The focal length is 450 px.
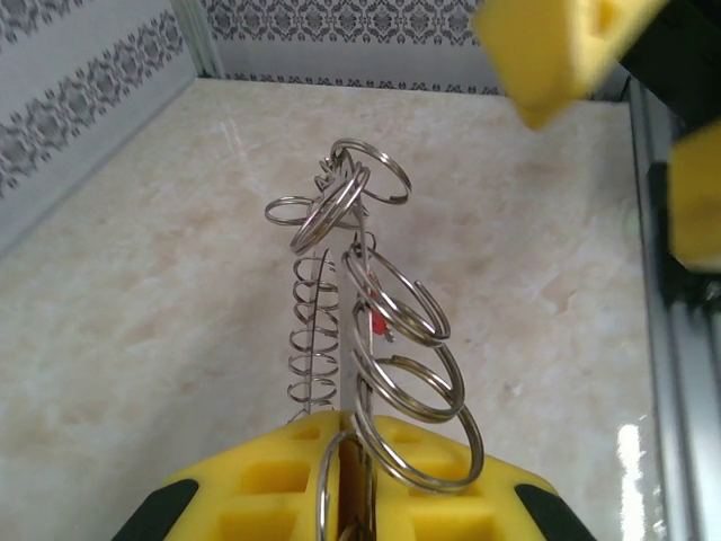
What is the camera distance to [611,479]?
1.011 feet

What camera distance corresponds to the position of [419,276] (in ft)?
1.466

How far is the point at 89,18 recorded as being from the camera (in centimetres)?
63.5

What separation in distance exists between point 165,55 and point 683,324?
0.850 m

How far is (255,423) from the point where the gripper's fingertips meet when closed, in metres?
0.298

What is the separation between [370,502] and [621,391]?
1.174 feet

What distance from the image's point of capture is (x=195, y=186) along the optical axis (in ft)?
1.938

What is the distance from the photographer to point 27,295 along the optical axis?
1.619ft

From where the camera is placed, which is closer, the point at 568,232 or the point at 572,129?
the point at 568,232

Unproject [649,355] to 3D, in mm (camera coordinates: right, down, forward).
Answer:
(246, 68, 364)

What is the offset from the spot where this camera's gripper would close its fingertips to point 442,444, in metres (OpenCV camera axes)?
(0.015, -0.005, -0.018)

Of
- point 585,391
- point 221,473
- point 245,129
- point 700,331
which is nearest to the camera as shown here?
point 221,473

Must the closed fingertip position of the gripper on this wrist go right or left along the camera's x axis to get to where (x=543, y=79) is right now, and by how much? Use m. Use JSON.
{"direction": "right", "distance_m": 0.034}

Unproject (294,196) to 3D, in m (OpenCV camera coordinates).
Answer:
(-0.071, -0.094, 0.539)

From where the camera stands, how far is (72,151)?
0.644 m

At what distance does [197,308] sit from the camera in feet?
1.489

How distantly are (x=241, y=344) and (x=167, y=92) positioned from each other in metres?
0.586

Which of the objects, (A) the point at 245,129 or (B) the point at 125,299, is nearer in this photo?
(B) the point at 125,299

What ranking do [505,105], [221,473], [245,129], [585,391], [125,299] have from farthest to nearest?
[245,129] → [505,105] → [125,299] → [585,391] → [221,473]

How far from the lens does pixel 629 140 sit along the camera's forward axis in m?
0.547

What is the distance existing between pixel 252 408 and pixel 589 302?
0.315m

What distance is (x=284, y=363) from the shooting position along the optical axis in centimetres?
40.0

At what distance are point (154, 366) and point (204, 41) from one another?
2.192 feet

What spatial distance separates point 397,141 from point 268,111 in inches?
9.04

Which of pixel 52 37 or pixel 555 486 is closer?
pixel 555 486

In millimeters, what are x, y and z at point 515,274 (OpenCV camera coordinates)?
(159, 0, 434)

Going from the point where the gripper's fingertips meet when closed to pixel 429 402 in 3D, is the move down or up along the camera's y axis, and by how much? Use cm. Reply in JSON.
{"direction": "down", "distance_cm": 7.0}
